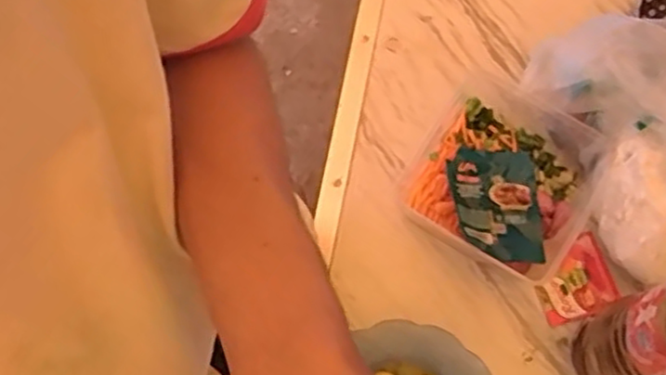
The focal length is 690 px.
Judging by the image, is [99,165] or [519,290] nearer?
[99,165]

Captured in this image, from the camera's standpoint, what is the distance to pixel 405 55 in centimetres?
76.0

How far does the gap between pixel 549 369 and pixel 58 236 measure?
0.520 m

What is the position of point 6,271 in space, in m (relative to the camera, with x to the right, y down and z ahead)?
(-0.123, 0.032, 0.265)

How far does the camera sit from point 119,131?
11.53 inches

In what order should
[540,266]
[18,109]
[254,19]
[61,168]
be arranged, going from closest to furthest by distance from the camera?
[18,109] → [61,168] → [254,19] → [540,266]

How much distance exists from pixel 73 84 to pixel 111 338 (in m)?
0.126

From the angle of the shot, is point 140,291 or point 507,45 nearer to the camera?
point 140,291

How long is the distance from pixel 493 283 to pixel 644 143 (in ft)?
0.643

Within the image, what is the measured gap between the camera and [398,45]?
0.764 m

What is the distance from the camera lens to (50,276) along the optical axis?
11.24 inches

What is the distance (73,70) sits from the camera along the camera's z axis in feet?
0.849

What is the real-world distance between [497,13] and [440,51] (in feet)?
0.270

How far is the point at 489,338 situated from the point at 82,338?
46.1 centimetres

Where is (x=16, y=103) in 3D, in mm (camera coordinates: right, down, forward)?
(-109, -29, 242)

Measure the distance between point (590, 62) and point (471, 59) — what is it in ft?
0.477

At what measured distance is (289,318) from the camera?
0.275 metres

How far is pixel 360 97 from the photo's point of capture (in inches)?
29.47

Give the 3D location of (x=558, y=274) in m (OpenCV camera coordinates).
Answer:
(0.227, 0.087, 0.681)

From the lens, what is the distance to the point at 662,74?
0.612 metres

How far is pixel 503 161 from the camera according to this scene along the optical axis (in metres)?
0.689

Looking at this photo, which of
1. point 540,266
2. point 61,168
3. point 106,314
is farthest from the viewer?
point 540,266

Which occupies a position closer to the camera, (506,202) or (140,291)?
(140,291)
